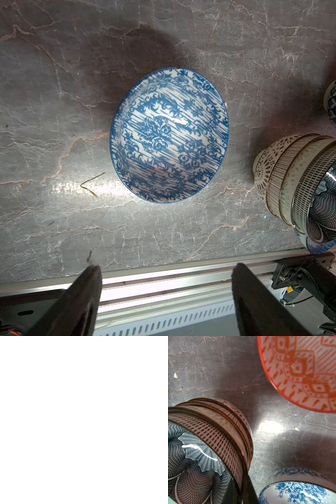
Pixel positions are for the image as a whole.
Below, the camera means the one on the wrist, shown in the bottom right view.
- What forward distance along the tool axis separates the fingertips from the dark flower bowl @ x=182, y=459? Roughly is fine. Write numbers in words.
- forty-three millimetres
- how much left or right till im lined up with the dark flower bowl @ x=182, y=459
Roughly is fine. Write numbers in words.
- left seventy-nine millimetres
